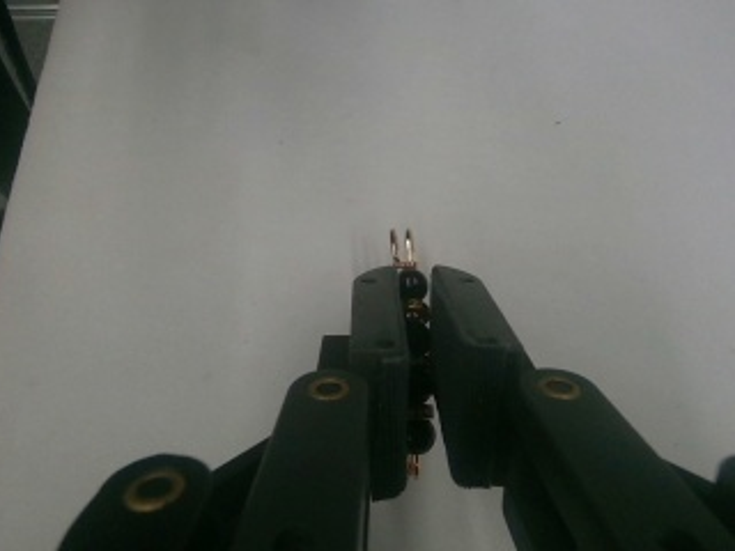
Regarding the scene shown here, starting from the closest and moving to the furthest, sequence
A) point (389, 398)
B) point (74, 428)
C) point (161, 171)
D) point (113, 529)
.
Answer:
point (113, 529) < point (389, 398) < point (74, 428) < point (161, 171)

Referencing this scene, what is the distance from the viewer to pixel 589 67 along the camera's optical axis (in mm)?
162

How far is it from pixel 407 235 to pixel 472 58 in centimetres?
7.0

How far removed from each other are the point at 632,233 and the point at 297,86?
108mm

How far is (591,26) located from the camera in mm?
169

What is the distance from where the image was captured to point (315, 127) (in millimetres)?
150

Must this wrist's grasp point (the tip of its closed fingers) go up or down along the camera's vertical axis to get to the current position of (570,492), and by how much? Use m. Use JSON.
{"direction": "down", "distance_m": 0.016}

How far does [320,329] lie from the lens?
0.125 metres

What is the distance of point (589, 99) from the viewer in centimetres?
15.7

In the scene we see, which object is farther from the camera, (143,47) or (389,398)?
(143,47)

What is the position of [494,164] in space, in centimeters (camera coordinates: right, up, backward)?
(3.7, 3.2, -14.6)

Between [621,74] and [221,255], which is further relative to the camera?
[621,74]

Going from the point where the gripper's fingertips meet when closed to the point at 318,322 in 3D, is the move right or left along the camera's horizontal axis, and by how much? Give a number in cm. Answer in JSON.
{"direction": "left", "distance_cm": 1.9}

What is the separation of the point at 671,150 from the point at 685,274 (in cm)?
4.1

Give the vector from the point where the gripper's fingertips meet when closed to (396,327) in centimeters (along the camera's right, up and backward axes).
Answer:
(-0.2, -0.2, 3.4)

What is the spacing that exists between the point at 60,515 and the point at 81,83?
0.408 ft

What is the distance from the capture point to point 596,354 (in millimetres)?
125

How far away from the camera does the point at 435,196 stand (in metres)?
0.142

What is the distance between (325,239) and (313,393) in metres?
0.073

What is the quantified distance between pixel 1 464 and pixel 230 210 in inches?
3.18

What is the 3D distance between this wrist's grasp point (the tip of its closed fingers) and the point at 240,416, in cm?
4.5

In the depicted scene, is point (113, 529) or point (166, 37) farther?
point (166, 37)

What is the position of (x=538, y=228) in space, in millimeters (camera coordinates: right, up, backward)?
(47, 13, -138)

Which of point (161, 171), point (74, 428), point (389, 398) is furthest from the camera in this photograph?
point (161, 171)

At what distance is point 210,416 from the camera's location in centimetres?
11.6

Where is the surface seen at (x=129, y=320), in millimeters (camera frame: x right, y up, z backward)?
(-60, -11, -125)

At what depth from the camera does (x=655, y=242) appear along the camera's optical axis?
0.452 feet
